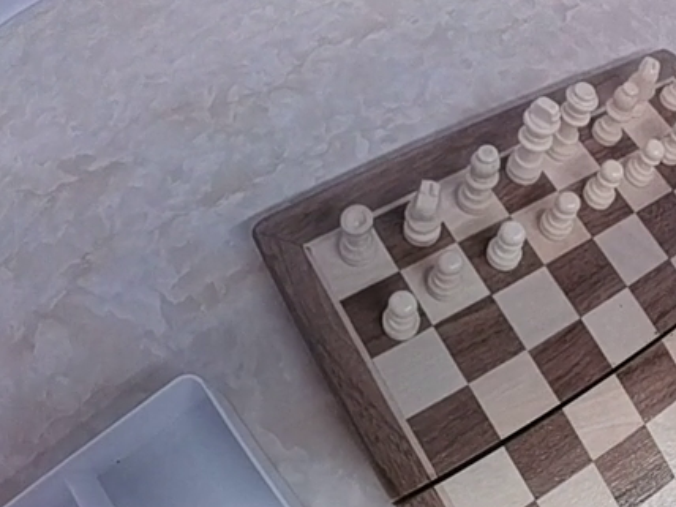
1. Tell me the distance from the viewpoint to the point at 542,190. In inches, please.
10.4 inches
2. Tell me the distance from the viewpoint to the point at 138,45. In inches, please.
14.3 inches
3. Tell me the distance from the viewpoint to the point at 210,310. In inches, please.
10.9 inches
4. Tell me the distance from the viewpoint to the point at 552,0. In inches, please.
14.1 inches
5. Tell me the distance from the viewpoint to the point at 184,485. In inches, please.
9.5 inches
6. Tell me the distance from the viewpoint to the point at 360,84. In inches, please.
13.0 inches
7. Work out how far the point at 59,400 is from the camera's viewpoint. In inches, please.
10.3 inches
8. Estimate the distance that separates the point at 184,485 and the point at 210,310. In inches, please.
3.5 inches
